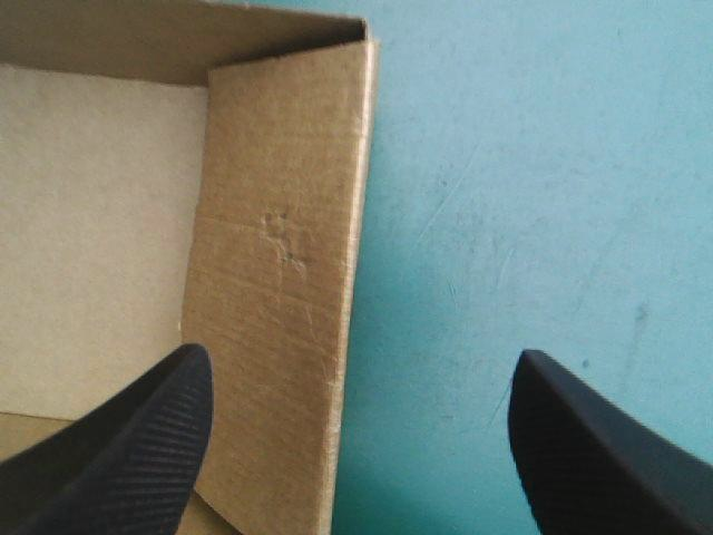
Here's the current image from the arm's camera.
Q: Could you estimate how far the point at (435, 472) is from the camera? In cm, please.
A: The camera is 27.9 centimeters from the point at (435, 472).
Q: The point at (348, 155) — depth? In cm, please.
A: 17.7 centimeters or so.
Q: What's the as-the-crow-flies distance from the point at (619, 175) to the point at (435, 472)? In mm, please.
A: Straight line: 176 millimeters.
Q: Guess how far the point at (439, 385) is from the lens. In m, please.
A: Depth: 0.280 meters.
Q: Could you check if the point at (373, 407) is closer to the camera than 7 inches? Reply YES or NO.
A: NO
